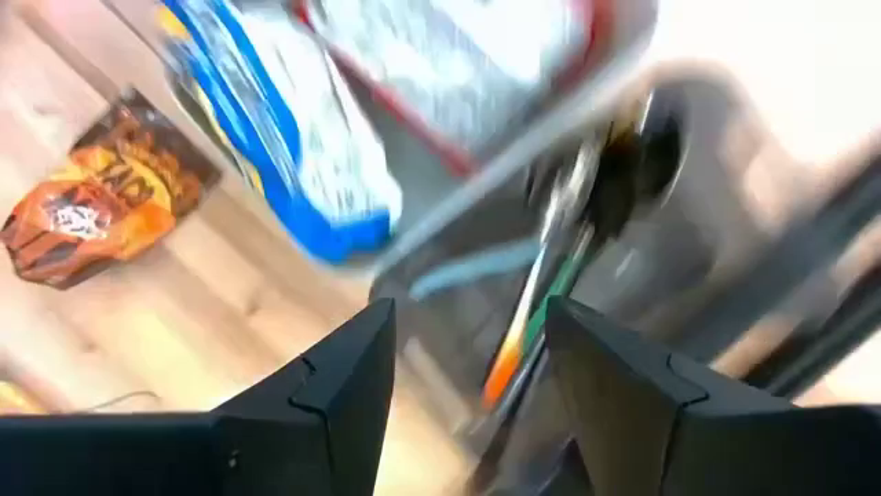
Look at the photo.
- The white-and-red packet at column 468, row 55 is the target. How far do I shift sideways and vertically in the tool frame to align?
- right 5 mm, then up 65 mm
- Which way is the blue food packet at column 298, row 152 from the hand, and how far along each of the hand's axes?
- left 62 mm, then up 30 mm, then forward 70 mm
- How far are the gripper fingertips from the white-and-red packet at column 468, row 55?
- 157 mm
